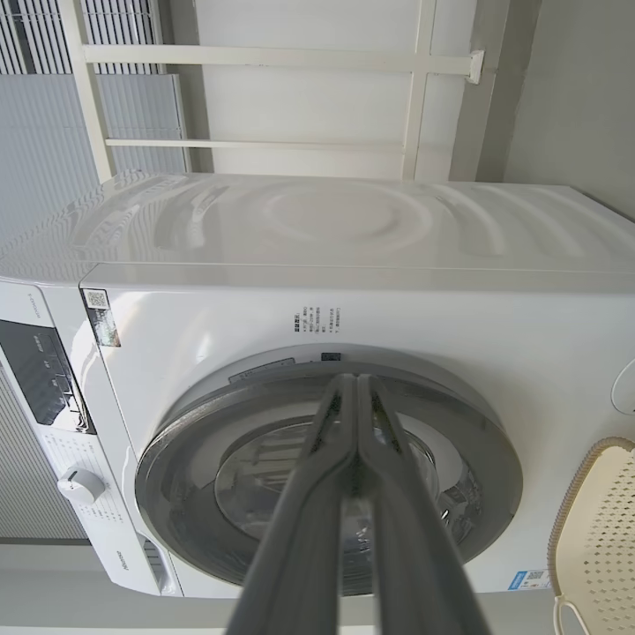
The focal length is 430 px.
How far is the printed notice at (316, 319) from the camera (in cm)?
42.1
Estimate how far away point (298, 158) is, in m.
1.096
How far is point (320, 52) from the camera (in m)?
0.944
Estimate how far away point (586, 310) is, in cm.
41.0
